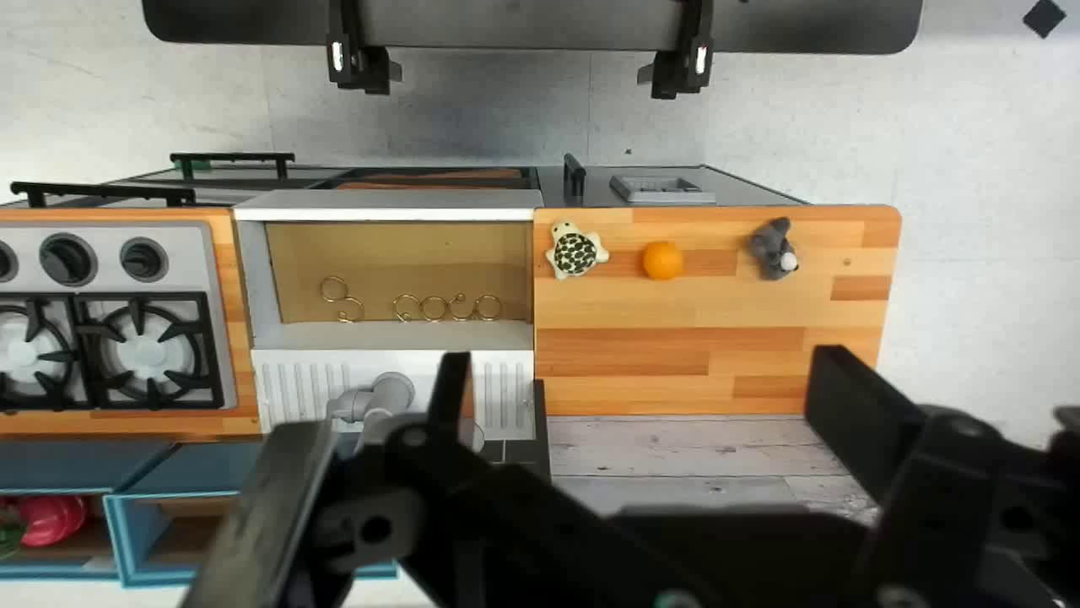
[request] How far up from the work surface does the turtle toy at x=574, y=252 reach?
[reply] 0.6 inches
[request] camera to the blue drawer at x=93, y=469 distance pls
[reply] 25.5 inches
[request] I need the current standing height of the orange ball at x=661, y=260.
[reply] 1.0 inches
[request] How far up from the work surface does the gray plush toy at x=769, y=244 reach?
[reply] 1.5 inches
